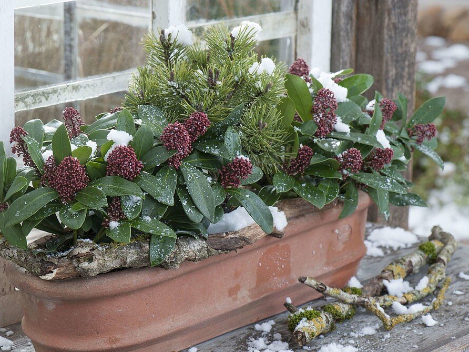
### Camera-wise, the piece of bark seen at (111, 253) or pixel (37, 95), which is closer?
The piece of bark seen at (111, 253)

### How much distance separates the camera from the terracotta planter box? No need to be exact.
Roughly 128 cm

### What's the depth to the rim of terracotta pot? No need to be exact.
Roughly 122 cm

